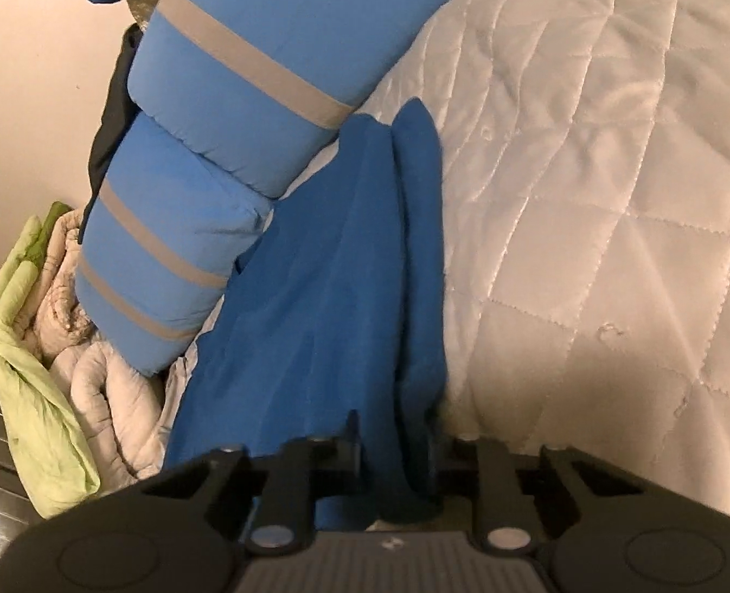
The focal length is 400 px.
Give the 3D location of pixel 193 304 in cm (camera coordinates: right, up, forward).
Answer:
(-31.7, -1.1, 70.1)

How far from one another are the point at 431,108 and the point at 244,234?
0.380 meters

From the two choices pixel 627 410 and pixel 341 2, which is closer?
pixel 627 410

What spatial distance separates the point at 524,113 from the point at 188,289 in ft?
2.064

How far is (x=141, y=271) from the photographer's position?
2.134ft

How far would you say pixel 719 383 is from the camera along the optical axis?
0.073 m

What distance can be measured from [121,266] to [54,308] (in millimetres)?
326

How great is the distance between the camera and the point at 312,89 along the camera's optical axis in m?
0.406

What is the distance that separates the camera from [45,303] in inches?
30.93

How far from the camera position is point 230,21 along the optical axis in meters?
0.357

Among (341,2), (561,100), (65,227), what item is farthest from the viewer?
(65,227)

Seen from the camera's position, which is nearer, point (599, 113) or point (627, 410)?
point (627, 410)

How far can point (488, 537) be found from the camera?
5.2 centimetres

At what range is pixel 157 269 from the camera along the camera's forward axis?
0.642 metres

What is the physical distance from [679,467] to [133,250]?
752mm

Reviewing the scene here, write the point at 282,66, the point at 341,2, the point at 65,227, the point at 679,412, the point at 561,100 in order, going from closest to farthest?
1. the point at 679,412
2. the point at 561,100
3. the point at 341,2
4. the point at 282,66
5. the point at 65,227

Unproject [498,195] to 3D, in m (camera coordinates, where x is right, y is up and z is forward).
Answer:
(0.061, 0.047, 0.176)

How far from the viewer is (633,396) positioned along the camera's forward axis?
3.71 inches

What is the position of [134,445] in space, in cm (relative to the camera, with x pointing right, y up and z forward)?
(-51.0, -31.3, 73.3)

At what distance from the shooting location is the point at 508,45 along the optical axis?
0.679 feet

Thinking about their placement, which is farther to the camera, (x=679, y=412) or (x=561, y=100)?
(x=561, y=100)

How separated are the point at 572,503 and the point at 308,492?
0.049m

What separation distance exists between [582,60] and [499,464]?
0.189 metres
